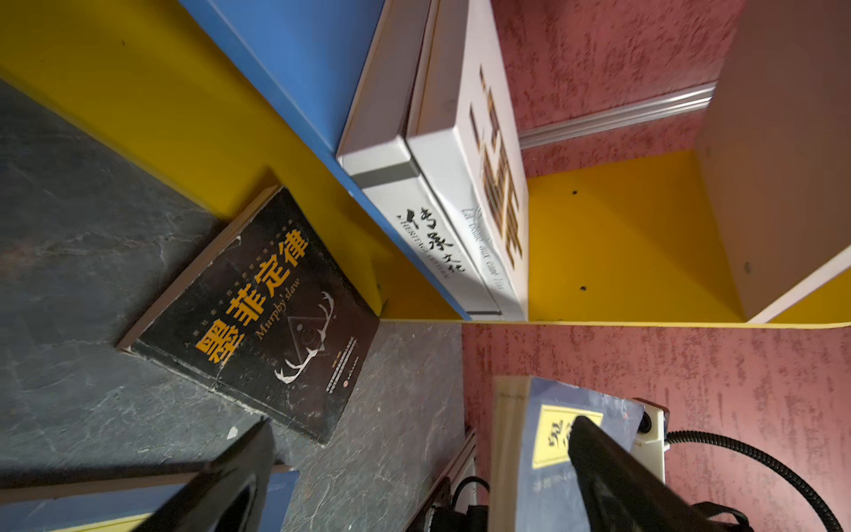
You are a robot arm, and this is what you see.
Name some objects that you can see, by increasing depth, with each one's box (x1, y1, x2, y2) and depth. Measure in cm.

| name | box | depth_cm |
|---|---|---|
| white book | [406, 0, 529, 321] | 14.4 |
| white book | [337, 0, 500, 319] | 15.2 |
| yellow and blue shelf | [0, 0, 851, 325] | 23.9 |
| black book | [118, 187, 379, 445] | 25.5 |

